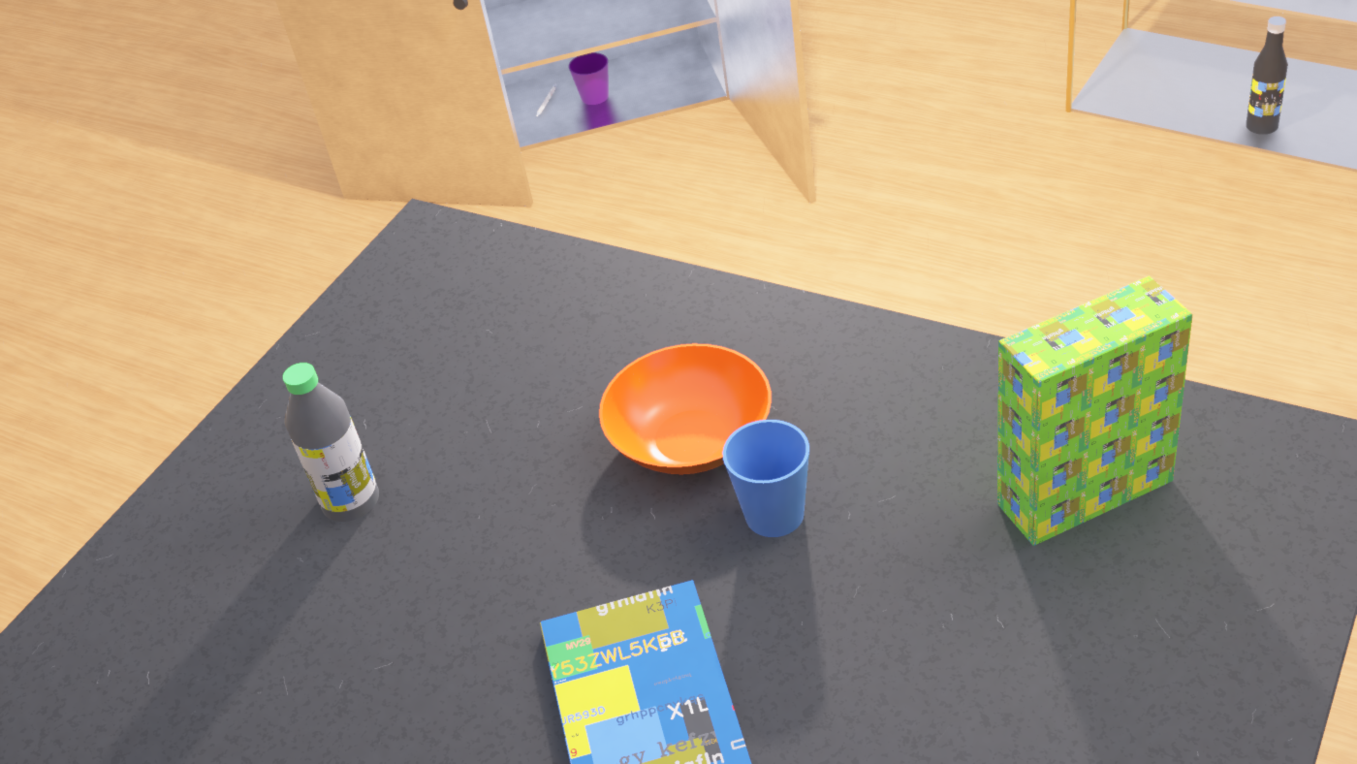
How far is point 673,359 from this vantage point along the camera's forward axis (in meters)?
1.662

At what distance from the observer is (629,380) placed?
5.408ft

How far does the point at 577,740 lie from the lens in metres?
1.369

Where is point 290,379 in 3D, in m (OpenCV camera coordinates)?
(-0.367, -0.002, 1.509)

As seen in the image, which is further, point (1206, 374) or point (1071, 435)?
point (1206, 374)

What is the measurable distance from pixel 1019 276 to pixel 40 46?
2.531 m

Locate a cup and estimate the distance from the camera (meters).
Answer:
(764, 461), 1.537 meters

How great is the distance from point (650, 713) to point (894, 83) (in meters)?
2.223

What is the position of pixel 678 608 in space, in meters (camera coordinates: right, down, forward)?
(0.000, 0.206, 1.457)

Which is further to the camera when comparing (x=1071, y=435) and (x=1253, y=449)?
(x=1253, y=449)

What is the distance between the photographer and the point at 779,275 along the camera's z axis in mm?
2955

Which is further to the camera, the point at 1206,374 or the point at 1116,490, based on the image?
the point at 1206,374

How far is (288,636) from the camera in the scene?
1.516 m

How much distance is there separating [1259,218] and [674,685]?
1915mm

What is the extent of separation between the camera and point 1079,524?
1485 millimetres

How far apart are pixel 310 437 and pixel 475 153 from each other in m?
1.689

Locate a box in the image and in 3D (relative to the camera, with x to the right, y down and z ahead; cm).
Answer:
(1090, 408), at (35.7, 2.3, 138.3)

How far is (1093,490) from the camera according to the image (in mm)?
1461

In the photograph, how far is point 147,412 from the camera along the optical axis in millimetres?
2915
